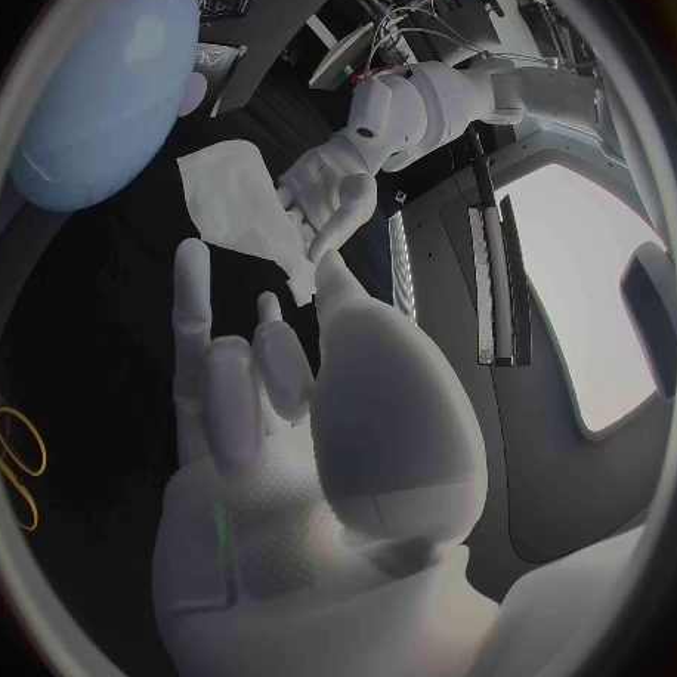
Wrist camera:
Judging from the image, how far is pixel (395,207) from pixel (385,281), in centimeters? 132.1 cm
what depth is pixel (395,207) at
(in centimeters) 259.1 cm
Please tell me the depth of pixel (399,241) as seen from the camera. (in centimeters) 230.3 cm
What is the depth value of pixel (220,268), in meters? 0.585 m
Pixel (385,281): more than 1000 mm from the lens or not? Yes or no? Yes
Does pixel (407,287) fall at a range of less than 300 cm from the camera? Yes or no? Yes
